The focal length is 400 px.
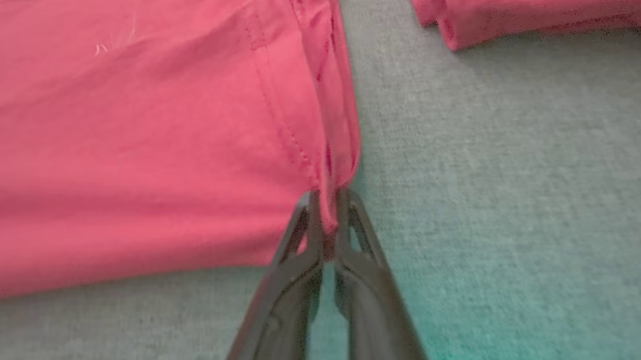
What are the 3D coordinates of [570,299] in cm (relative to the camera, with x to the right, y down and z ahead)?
(6.3, 3.0, 9.9)

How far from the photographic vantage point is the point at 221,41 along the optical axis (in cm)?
14.7

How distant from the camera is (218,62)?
144mm

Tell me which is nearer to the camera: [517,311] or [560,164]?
[517,311]

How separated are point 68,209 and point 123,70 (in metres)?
0.06

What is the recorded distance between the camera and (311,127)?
0.394 ft

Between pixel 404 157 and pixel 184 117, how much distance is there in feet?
0.24

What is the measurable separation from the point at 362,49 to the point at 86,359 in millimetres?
134

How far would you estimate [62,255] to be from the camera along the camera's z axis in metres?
0.11

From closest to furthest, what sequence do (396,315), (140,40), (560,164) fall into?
(396,315) → (560,164) → (140,40)

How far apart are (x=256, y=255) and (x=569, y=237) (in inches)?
3.36

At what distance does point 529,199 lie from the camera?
0.376 feet

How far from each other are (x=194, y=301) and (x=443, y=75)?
0.11m

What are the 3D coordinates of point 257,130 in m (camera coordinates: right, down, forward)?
(-0.020, -0.015, 0.125)

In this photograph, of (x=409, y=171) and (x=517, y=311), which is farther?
(x=409, y=171)

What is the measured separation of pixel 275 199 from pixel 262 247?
0.01 m

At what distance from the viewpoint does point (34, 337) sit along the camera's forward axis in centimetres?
10.8

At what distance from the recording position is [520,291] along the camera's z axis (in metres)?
0.10

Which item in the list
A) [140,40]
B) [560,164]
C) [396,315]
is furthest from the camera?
[140,40]

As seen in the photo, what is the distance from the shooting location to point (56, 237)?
0.12 m

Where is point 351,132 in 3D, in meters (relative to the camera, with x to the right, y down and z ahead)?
(0.010, -0.015, 0.126)

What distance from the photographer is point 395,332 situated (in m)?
0.06

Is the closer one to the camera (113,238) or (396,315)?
(396,315)
